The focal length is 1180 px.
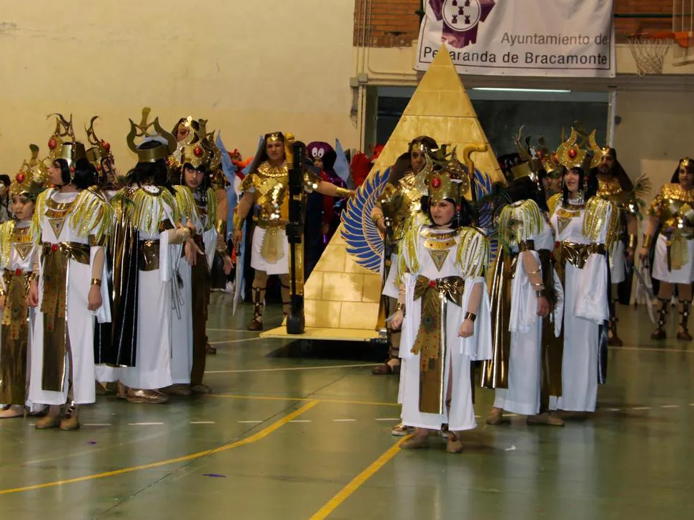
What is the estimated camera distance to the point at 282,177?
11.3 metres

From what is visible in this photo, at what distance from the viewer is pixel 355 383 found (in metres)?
9.06

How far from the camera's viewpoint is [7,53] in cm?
1697

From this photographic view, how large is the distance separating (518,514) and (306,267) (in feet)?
25.7

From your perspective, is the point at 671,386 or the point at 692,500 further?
the point at 671,386

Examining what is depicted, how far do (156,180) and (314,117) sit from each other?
880cm

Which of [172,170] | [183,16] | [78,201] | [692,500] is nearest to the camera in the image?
[692,500]

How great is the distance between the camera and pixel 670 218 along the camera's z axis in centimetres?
1215

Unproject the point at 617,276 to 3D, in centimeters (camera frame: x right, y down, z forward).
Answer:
(261, 16, 1134)

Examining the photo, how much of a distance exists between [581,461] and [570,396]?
3.93 ft

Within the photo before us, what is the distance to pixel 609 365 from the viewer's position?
10.3 m

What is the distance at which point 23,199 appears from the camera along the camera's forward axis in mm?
7443

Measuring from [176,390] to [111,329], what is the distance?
2.40ft

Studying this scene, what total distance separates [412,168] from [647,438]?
3067 mm

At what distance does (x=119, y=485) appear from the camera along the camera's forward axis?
5883 millimetres

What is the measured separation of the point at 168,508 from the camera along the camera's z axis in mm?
5493

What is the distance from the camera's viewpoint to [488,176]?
10.3 meters

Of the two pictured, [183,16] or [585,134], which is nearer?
[585,134]

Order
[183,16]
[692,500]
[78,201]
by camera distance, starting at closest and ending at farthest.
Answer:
1. [692,500]
2. [78,201]
3. [183,16]

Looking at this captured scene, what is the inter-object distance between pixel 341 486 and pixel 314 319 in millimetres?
4543

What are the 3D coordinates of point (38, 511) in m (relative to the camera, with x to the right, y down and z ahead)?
(-1.41, 1.15, 5.39)

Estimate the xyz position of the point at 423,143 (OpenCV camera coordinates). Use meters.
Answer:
(0.59, -0.90, 9.09)
